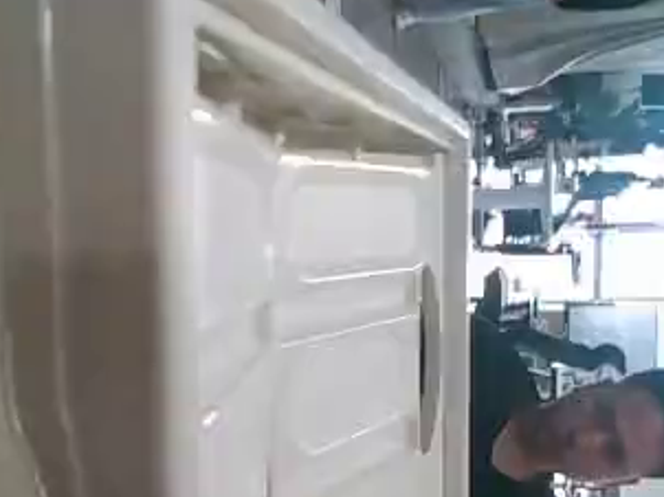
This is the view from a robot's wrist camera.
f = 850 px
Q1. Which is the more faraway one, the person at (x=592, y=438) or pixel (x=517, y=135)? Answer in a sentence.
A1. Comparing how far the person at (x=592, y=438) and pixel (x=517, y=135) are from the camera, the farther is pixel (x=517, y=135).

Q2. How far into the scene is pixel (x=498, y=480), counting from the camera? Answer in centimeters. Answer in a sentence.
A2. From the viewpoint of this photo, pixel (x=498, y=480) is 157.8 cm away.

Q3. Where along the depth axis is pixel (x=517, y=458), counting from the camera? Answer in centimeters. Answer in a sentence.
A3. The camera sees pixel (x=517, y=458) at a depth of 155.0 cm.

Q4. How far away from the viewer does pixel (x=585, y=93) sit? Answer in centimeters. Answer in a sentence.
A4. From the viewpoint of this photo, pixel (x=585, y=93) is 732.7 cm away.

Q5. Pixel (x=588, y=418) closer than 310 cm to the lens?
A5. yes

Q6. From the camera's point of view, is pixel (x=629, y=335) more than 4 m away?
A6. yes

